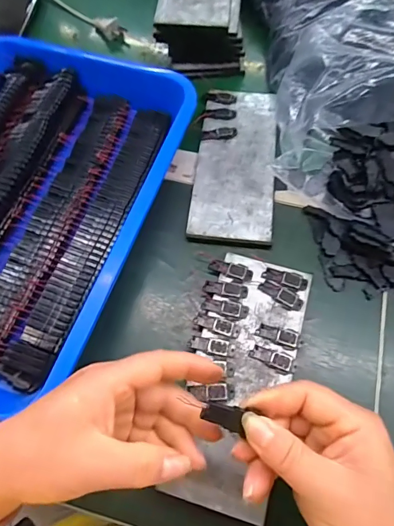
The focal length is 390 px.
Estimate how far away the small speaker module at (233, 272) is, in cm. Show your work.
Edge pixels: (208, 263), (252, 278)
Real span ≈ 4.1 cm
Apparent span = √((252 - 208)² + (278 - 263)²) = 46 px
Depth = focal length × real span / apparent span = 390 × 4.1 / 46 = 34.8 cm
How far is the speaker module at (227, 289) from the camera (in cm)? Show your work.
Edge pixels: (203, 286), (247, 293)
Real span ≈ 3.9 cm
Apparent span = √((247 - 203)² + (293 - 286)²) = 45 px
Depth = focal length × real span / apparent span = 390 × 3.9 / 45 = 33.8 cm
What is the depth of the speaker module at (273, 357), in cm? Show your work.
Edge pixels: (250, 350), (292, 367)
Real span ≈ 3.7 cm
Apparent span = √((292 - 250)² + (367 - 350)²) = 45 px
Depth = focal length × real span / apparent span = 390 × 3.7 / 45 = 32.1 cm
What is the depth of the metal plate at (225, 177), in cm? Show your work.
Edge pixels: (239, 91), (228, 241)
Real span ≈ 15.6 cm
Apparent span = √((239 - 228)² + (241 - 91)²) = 150 px
Depth = focal length × real span / apparent span = 390 × 15.6 / 150 = 40.6 cm
